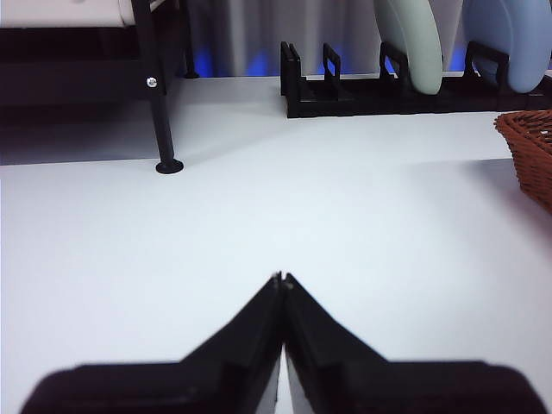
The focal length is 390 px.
Pixel column 510, row 216 appears at a camera distance of 13.6 inches.
The camera's distance to pixel column 341, row 136 is greater than its distance to pixel column 163, row 185 by 4.2 inches.
In terms of distance to the camera, between pixel column 25, row 91 and pixel column 381, row 346 the larger belongs to pixel column 25, row 91.
From the viewpoint of this photo, pixel column 2, row 172 is 15.9 inches away.
The estimated depth of pixel column 336, row 240 from the camera is 12.5 inches.
